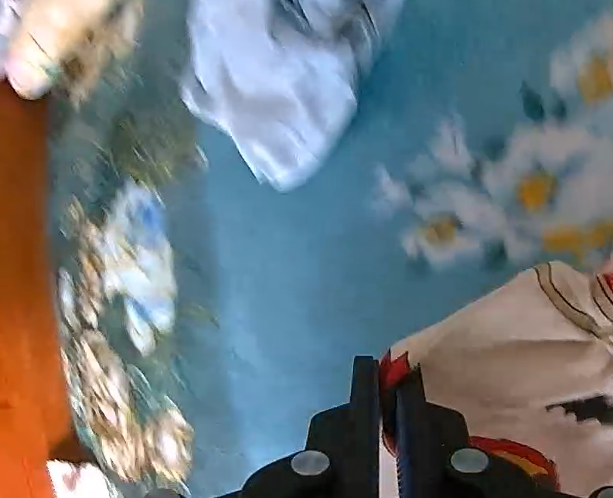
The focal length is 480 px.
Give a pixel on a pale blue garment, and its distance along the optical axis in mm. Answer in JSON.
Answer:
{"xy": [296, 41], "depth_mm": 299}

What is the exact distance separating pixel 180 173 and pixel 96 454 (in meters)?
0.495

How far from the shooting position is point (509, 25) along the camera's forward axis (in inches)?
9.36

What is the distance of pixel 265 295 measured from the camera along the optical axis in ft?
1.230

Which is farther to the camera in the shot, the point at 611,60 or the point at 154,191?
the point at 154,191

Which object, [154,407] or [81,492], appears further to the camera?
[81,492]

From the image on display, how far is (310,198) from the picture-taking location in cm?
34.4

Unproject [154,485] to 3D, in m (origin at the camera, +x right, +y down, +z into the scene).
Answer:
(-0.199, 0.292, 0.524)

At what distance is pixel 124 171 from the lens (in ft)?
1.838

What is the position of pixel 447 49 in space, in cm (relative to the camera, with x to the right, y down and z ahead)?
(8.4, -12.5, 26.8)

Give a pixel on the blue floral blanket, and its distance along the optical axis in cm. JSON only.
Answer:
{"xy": [304, 273], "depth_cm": 34.6}

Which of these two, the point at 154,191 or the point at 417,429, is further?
the point at 154,191

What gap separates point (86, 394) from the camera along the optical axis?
66.5 centimetres

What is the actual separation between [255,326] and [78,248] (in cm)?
42.2

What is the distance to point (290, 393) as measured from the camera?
0.356m

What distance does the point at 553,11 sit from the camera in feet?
0.714

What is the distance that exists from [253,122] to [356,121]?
0.087 m

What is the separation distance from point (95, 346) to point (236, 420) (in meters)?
0.327

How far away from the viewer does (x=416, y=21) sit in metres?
0.283
